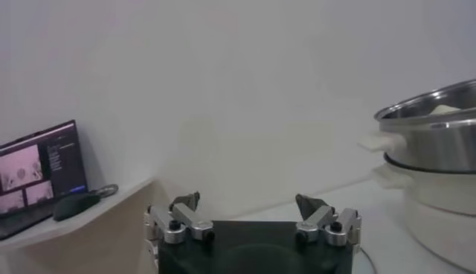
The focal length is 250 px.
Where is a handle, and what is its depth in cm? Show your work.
Pixel: (387, 142)
Edge pixels: (360, 141), (405, 142)
Size in the image = √((405 - 360)² + (142 - 141)²) = 45 px
Real size ≈ 6.4 cm
Depth = focal length · real size / size in the image = 250 · 6.4 / 45 = 35.6 cm
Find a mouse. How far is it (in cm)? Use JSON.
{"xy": [76, 202], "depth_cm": 54.5}
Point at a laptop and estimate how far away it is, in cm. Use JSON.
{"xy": [42, 167], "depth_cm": 81.0}
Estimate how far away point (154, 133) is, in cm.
77.6
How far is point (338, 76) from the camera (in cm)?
67.6
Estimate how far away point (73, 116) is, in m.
0.814
